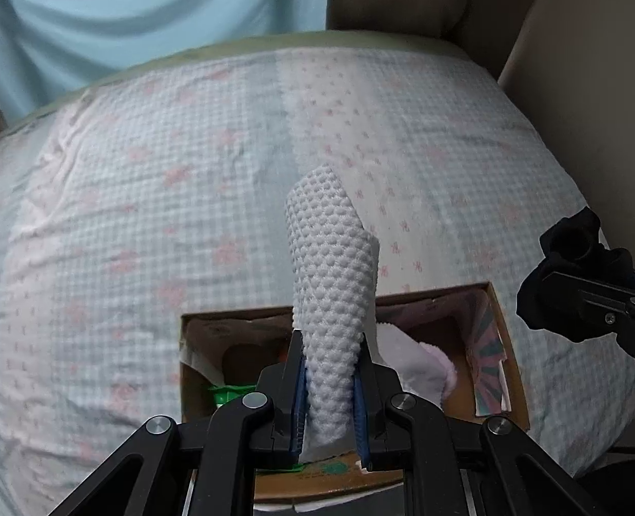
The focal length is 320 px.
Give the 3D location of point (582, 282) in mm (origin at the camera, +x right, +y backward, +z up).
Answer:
(97, -86, -9)

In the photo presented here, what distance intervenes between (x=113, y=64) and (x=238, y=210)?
839 millimetres

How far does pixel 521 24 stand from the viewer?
22.70 inches

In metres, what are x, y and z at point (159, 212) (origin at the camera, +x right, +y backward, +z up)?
(-0.230, -0.419, 0.067)

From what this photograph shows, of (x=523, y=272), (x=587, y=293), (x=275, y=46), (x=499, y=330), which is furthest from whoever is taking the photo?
(x=275, y=46)

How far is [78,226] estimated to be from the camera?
405mm

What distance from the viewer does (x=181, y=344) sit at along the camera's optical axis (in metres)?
0.255

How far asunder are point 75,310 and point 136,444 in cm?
42.4

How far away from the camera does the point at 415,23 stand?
0.649m

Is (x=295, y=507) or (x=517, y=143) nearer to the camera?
(x=295, y=507)

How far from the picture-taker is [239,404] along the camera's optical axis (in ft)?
0.245

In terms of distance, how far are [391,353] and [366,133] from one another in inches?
14.52

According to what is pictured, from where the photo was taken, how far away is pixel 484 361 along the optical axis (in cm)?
29.1

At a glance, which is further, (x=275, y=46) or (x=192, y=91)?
(x=275, y=46)

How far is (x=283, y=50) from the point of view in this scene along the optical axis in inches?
23.24

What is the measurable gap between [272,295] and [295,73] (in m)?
0.452

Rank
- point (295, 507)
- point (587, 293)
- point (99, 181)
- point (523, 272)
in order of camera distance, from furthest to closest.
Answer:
1. point (99, 181)
2. point (523, 272)
3. point (295, 507)
4. point (587, 293)

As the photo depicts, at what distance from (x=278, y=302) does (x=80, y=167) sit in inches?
18.18

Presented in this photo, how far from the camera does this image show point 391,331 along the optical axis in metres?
0.278

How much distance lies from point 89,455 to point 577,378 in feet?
2.232

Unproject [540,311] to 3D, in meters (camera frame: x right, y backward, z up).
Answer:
(0.091, -0.105, -0.021)

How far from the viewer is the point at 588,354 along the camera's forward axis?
332 mm

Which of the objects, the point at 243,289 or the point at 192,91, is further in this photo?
the point at 192,91
